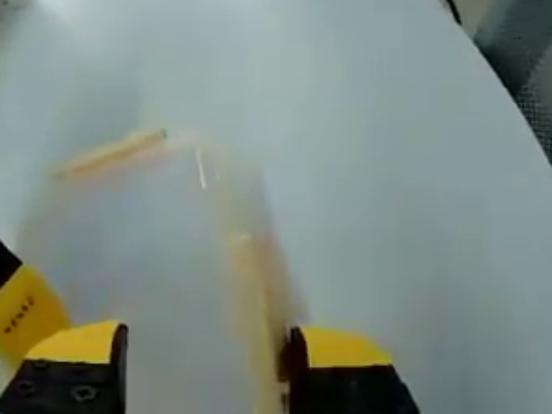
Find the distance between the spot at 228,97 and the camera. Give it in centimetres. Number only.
25.7
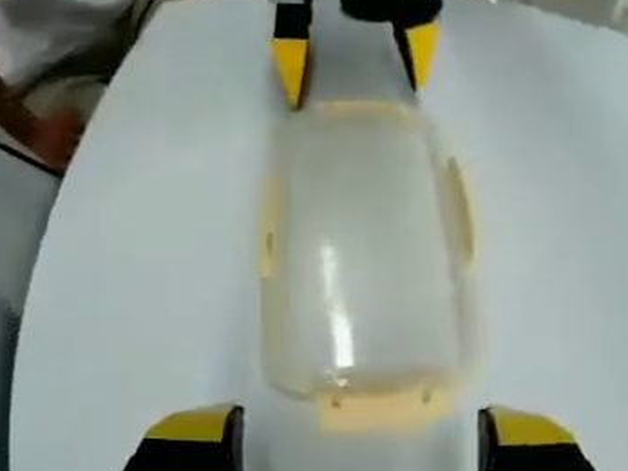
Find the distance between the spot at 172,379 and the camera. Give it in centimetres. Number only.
17.5
